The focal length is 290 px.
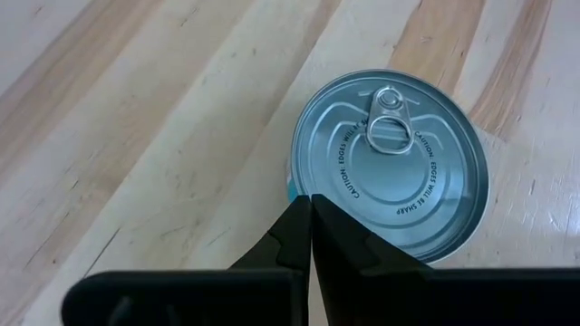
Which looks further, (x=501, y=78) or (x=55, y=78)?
(x=501, y=78)

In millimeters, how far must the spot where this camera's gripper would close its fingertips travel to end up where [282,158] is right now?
49

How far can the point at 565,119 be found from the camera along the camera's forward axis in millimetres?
180

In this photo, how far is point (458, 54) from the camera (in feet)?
0.609

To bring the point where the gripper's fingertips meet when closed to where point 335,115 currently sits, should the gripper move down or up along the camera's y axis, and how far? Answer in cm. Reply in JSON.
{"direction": "up", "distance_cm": 3.9}

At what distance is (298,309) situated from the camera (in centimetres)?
3.7

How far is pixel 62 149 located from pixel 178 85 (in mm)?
63

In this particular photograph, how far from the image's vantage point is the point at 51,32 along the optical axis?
0.159 m

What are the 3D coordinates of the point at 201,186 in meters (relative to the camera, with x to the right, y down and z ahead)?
(-0.042, 0.012, 0.143)

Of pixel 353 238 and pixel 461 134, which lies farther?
pixel 461 134

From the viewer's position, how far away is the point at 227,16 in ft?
0.572

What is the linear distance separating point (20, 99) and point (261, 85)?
121 mm

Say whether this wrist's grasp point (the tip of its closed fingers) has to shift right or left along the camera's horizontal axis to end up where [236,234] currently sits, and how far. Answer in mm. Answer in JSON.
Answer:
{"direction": "left", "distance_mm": 35}

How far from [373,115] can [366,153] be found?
17 millimetres

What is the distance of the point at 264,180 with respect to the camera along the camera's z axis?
0.148m

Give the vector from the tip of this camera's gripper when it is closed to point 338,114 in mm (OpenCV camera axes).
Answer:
(11, -39, 18)

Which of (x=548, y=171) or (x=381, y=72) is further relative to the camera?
(x=548, y=171)

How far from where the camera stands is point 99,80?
0.153 m

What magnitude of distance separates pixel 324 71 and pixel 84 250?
0.150 metres

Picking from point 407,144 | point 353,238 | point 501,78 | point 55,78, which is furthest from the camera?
point 501,78

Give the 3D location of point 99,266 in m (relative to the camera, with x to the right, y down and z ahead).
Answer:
(-0.083, 0.046, 0.128)

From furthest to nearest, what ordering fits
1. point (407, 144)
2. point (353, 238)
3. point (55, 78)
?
1. point (55, 78)
2. point (407, 144)
3. point (353, 238)

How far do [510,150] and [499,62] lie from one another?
6.1cm

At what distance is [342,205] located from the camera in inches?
4.64

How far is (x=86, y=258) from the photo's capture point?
0.421 feet

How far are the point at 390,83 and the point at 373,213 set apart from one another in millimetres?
59

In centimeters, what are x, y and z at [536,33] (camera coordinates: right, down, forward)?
(16.9, -8.8, 19.9)
